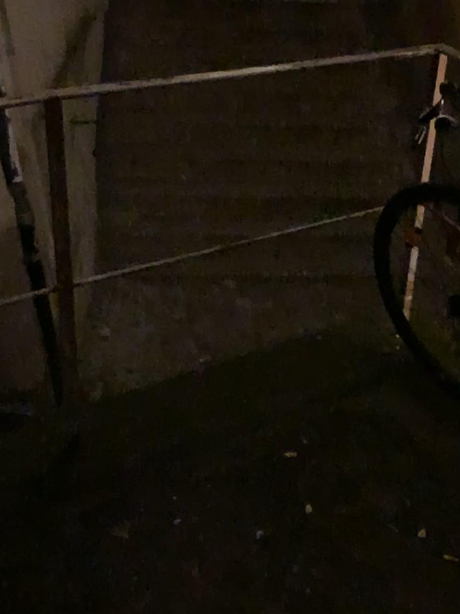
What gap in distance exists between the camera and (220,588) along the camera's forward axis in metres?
2.00

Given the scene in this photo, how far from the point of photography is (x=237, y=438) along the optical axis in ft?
8.22

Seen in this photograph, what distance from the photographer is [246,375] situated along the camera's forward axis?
110 inches

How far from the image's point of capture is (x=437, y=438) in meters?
2.53

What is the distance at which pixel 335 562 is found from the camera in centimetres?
208

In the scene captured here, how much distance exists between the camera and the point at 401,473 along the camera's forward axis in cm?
237
